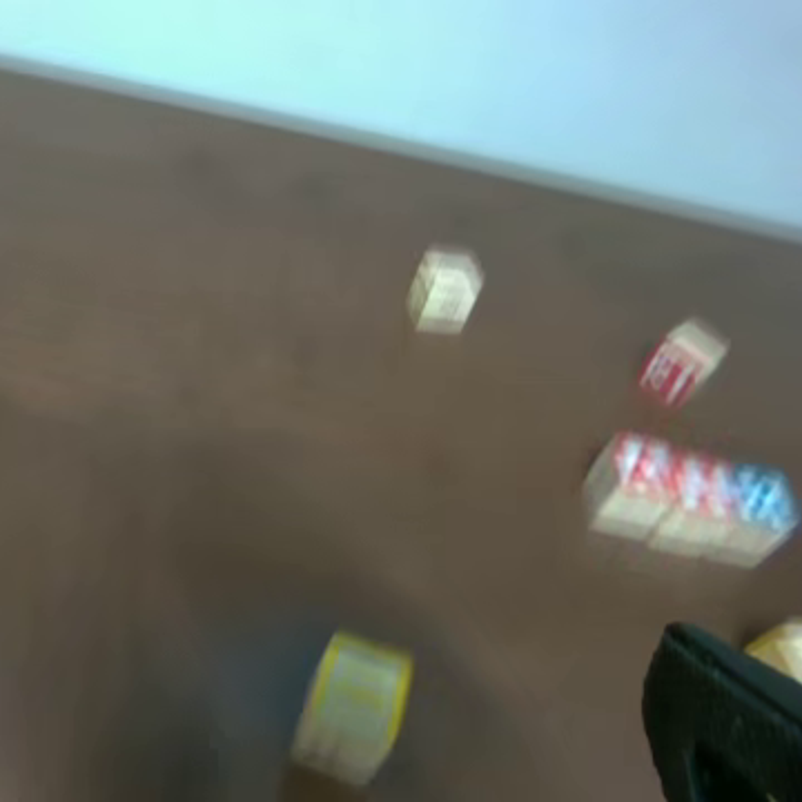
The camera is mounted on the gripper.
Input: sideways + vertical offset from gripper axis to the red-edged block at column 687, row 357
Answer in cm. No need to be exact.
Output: 22 centimetres to the right / 9 centimetres down
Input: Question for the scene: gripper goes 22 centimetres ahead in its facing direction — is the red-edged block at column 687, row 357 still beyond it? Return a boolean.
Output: true
